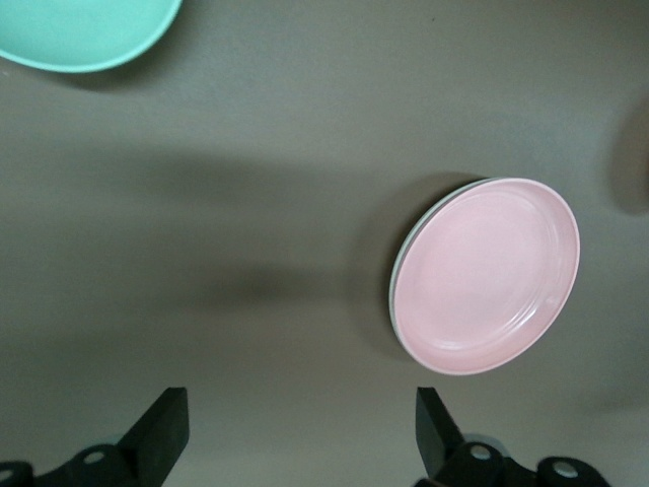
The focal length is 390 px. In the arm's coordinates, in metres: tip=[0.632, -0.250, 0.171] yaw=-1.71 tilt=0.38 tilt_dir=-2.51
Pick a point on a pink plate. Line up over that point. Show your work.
Pink plate: pixel (485, 271)
Going straight down, the gripper lands at: (257, 252)
Gap right in the image ≈ 0.217 m
Gap up in the image ≈ -0.042 m
Image right, in the arm's axes = (cos(yaw), sin(yaw)) = (cos(-1.71), sin(-1.71)) = (-0.139, -0.990)
Image up, in the arm's axes = (-sin(yaw), cos(yaw)) = (0.990, -0.139)
Move = gap right · image right + gap up · image up = 0.217 · (-0.139, -0.990) + (-0.042) · (0.990, -0.139) = (-0.072, -0.209) m
Goal = tip + move = (0.632, -0.250) + (-0.072, -0.209) = (0.560, -0.459) m
Length of the move = √((-0.072)² + (-0.209)²) = 0.221 m
Lined up to begin with (within 0.02 m)? 0.221 ≥ 0.02, so no
